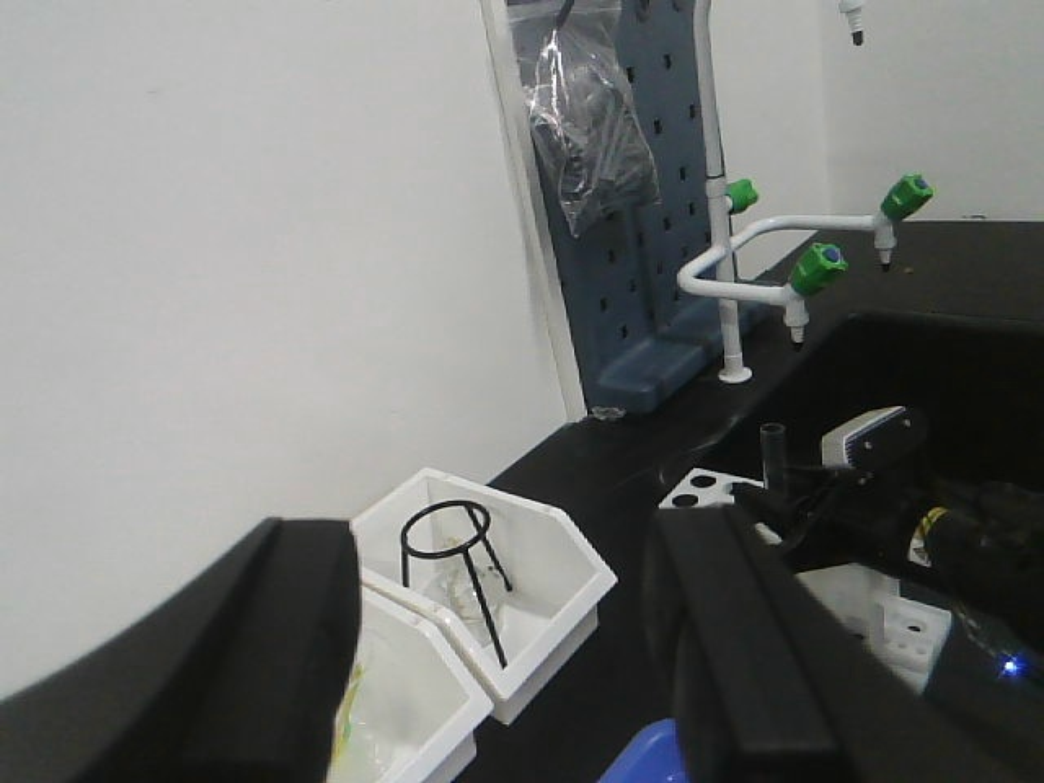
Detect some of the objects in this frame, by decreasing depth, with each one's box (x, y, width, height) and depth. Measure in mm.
blue plastic object: [540, 0, 183, 413], 1139 mm
white lab faucet: [677, 0, 256, 383], 1039 mm
clear plastic bag: [509, 0, 150, 237], 943 mm
black ring stand: [400, 499, 112, 168], 772 mm
white plastic bin: [352, 468, 265, 256], 729 mm
white plastic bin: [326, 587, 165, 196], 643 mm

